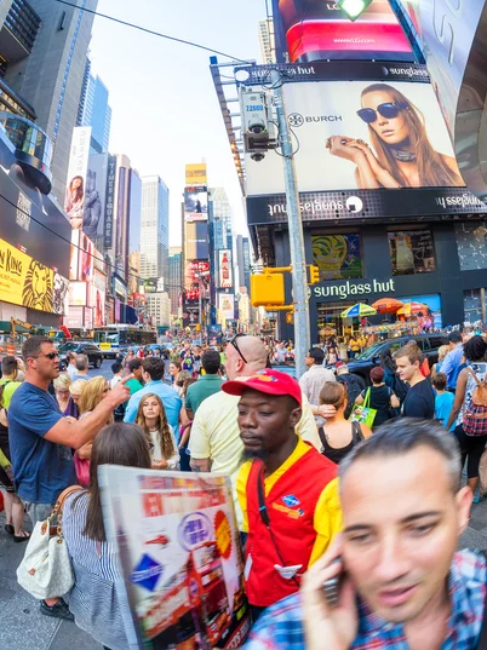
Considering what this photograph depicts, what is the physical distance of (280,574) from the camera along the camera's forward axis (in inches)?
60.1

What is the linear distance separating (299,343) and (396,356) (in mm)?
2967

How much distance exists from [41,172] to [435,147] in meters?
44.0

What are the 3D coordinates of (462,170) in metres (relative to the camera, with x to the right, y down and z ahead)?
(3.69, -2.61, 6.89)

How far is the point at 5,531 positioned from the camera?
14.7 ft

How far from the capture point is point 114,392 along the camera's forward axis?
8.67 ft

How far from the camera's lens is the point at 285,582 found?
1.54 m

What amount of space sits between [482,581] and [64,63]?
291ft

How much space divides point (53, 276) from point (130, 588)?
5801 centimetres

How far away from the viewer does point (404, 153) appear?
2947cm

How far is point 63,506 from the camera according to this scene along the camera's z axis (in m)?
2.01

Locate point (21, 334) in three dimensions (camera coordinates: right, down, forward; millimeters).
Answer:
(-19192, 848, 34788)

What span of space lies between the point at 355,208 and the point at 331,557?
28993mm

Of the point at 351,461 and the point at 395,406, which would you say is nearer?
the point at 351,461

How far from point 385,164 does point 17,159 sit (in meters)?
41.0

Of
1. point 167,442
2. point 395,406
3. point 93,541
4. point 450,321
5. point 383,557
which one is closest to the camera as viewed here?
point 383,557

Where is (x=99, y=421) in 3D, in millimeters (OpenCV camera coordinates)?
(-962, 650, 2701)

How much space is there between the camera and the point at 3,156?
41.6m

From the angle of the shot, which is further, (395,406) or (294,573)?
(395,406)

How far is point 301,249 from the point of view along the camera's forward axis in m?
8.11

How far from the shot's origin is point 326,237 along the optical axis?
29968 mm

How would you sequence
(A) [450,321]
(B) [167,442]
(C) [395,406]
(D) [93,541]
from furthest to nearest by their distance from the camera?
(A) [450,321] → (C) [395,406] → (B) [167,442] → (D) [93,541]

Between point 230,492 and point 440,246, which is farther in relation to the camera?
point 440,246
